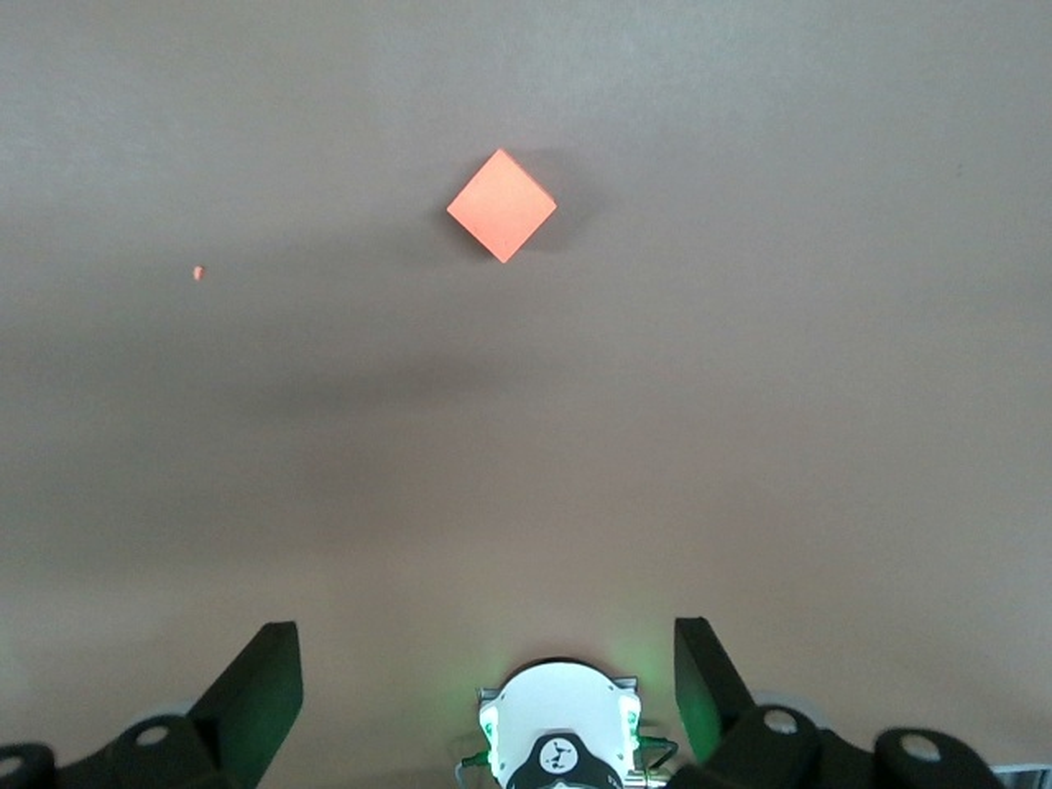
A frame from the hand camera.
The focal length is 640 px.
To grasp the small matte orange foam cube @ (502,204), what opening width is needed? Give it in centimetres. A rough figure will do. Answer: 6cm
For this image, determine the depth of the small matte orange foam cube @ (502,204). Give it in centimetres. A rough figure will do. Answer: 48cm
